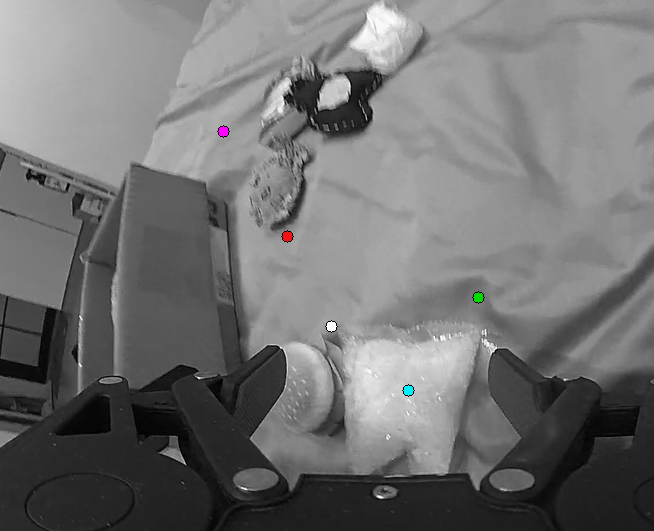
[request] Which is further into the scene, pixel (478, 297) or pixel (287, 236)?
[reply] Pixel (287, 236).
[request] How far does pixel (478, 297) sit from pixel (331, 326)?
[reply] 9.0 cm.
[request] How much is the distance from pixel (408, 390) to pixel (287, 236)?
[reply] 14.7 cm.
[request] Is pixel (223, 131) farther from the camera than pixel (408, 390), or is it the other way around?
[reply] Pixel (223, 131).
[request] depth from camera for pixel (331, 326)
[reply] 24.1 cm.
